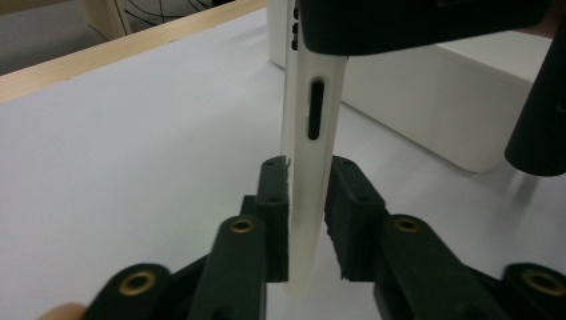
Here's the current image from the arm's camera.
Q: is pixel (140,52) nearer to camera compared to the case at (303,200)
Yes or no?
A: No
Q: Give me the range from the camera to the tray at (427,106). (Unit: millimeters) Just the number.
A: 237
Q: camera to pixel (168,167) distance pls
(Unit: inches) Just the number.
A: 9.7
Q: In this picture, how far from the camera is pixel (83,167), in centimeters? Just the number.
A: 24.1
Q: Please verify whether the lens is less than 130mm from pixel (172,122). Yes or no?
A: No
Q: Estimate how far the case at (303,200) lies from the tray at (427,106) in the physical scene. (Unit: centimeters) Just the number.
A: 19.7
